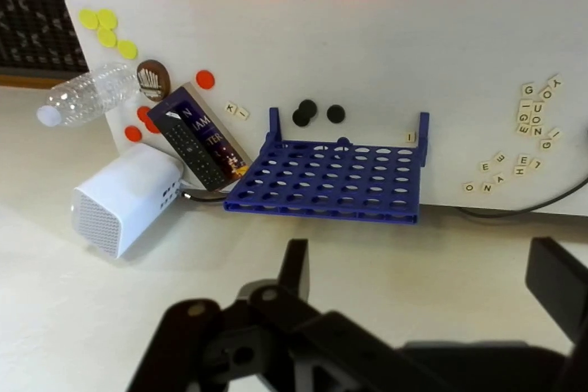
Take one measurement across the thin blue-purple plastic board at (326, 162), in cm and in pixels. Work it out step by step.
Actual size ≈ 25.9 cm
Edges: (258, 157), (420, 169)
Apparent size = √((420 − 258)² + (169 − 157)²) = 162 px
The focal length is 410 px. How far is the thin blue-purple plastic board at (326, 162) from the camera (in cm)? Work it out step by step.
Distance from the camera = focal length × actual size / apparent size = 410 × 25.9 / 162 = 65.5 cm
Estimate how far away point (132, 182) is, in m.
0.720
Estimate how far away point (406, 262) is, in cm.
71.7
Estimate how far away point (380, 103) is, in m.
0.699
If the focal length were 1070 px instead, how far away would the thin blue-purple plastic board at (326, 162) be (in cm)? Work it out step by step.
Distance from the camera = focal length × actual size / apparent size = 1070 × 25.9 / 162 = 171.1 cm
